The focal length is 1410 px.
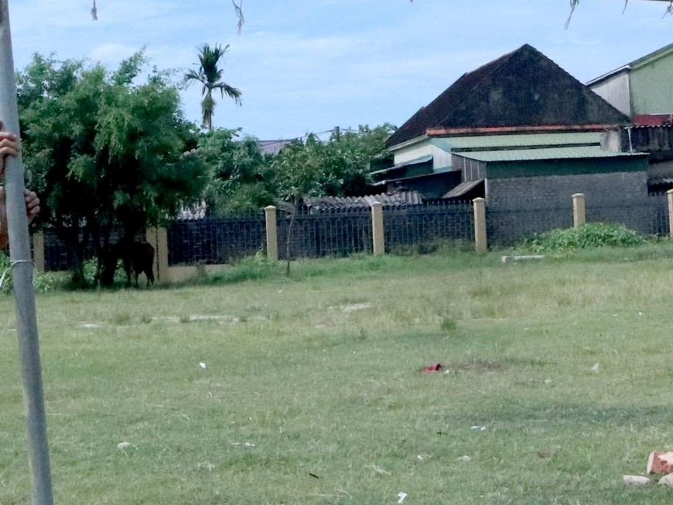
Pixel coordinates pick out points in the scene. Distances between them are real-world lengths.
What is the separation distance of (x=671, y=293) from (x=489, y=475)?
11.8m

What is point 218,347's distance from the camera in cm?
1478

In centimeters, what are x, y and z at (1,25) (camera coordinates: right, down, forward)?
(-105, -71, 442)

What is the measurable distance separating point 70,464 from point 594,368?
16.6 feet

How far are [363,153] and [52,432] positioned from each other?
41957mm

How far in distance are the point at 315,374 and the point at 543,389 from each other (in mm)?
2264

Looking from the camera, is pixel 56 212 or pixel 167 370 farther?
pixel 56 212

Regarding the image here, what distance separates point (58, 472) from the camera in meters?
7.84

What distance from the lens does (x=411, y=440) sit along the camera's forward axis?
8344mm

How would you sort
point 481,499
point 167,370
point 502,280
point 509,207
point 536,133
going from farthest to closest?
point 536,133
point 509,207
point 502,280
point 167,370
point 481,499

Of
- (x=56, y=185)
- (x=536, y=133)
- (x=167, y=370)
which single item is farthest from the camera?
(x=536, y=133)

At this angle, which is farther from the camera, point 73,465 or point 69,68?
point 69,68

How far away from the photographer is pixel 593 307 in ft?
57.2

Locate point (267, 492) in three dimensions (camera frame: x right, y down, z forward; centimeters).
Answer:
(-35, 119, 698)

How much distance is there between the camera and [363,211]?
1357 inches

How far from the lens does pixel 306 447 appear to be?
823 cm

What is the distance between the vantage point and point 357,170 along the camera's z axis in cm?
5004

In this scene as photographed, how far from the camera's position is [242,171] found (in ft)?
162

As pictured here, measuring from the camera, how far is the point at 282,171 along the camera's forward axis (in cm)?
5073

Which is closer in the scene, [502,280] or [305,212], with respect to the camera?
[502,280]

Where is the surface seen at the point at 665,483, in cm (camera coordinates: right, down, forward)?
(156, 110, 672)

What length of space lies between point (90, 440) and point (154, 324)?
9607mm

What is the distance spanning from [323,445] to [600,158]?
32.3 meters
